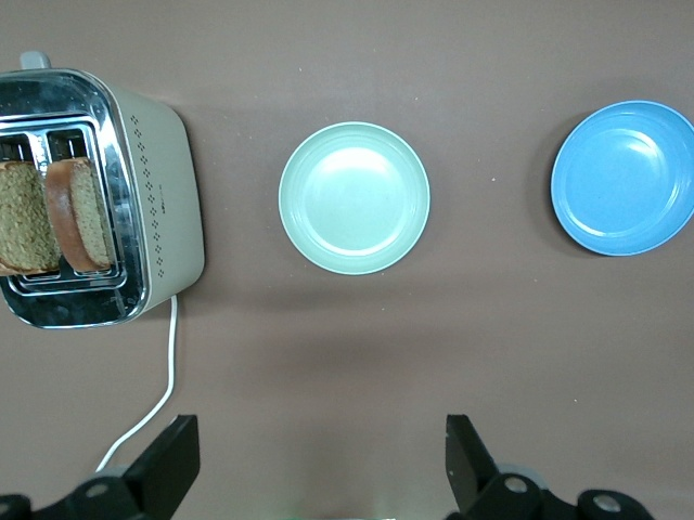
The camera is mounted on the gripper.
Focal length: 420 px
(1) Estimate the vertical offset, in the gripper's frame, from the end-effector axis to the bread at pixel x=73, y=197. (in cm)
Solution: 10.3 centimetres up
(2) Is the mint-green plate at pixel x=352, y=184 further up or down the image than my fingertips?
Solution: up
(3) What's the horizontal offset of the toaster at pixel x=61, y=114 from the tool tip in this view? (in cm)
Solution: 25.8 centimetres left
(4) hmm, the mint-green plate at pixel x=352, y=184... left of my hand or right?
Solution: right
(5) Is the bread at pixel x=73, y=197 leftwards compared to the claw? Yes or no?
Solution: yes
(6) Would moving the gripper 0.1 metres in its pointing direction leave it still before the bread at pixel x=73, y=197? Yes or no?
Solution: yes
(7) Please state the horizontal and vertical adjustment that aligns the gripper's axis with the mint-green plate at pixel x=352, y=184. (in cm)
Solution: 1.3 centimetres right, 13.4 centimetres up
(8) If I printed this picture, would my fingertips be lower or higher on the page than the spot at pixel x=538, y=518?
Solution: higher
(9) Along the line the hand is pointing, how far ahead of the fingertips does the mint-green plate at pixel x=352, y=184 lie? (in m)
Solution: 0.416 metres
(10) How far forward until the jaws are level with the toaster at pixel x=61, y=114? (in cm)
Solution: 23.8 centimetres
